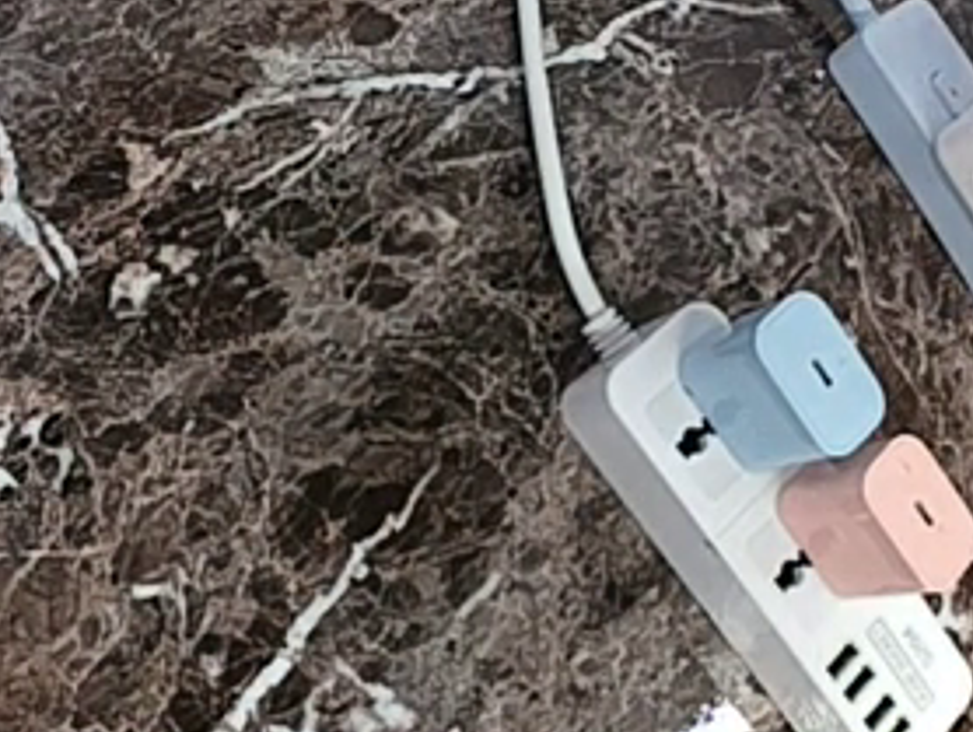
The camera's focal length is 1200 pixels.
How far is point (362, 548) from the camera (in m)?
0.328
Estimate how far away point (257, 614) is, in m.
0.314
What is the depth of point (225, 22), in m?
0.341
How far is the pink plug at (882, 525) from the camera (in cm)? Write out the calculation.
Real size ~ 4.2 cm
Endpoints: (842, 464), (927, 593)
Size in pixels = sqrt((927 - 842)**2 + (593 - 464)**2) = 154 px
Depth = focal length * real size / size in pixels = 1200 * 4.2 / 154 = 32.7 cm
